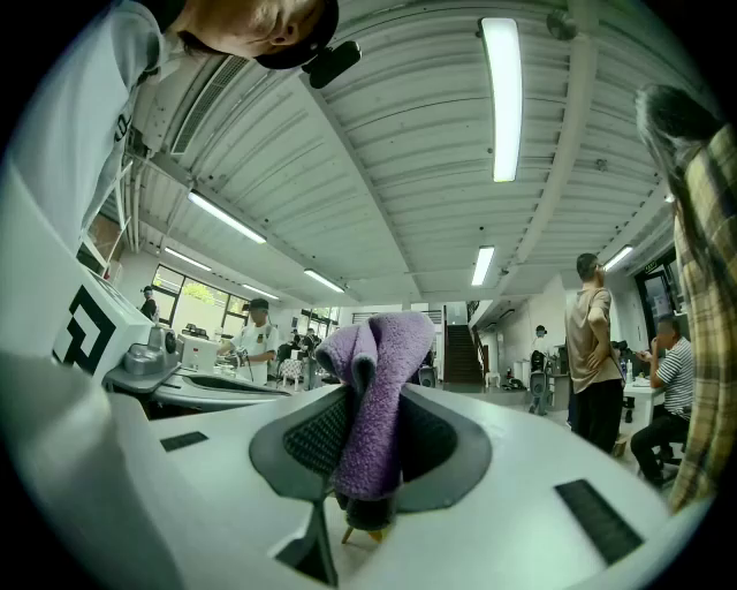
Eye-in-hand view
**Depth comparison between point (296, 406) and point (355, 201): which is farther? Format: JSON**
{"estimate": "point (355, 201)"}

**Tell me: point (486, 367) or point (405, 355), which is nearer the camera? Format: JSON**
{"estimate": "point (405, 355)"}

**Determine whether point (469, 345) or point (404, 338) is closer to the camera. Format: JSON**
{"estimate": "point (404, 338)"}

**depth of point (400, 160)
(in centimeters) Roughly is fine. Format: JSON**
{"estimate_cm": 166}

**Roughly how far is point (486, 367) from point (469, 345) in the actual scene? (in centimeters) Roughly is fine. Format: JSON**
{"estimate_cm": 102}

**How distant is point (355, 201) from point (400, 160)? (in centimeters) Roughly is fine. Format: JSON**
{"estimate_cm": 84}

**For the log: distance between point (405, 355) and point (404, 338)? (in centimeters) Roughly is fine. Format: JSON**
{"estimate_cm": 1}

